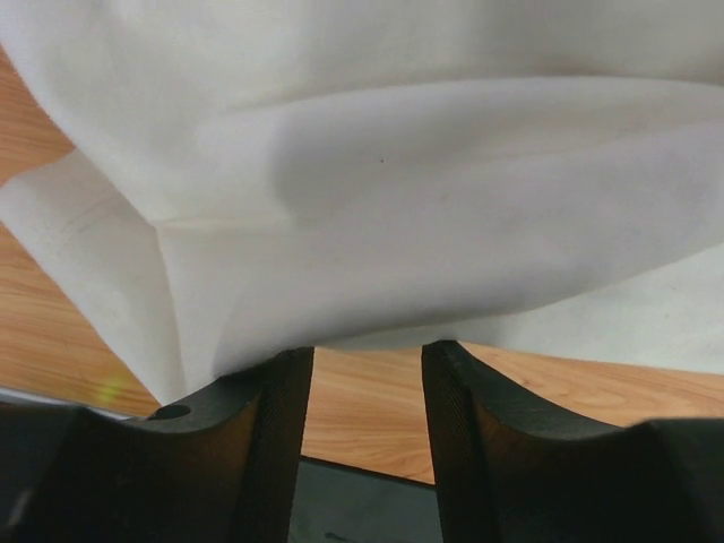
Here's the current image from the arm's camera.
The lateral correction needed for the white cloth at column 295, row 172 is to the left.
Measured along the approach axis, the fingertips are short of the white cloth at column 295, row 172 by 1.7 centimetres.
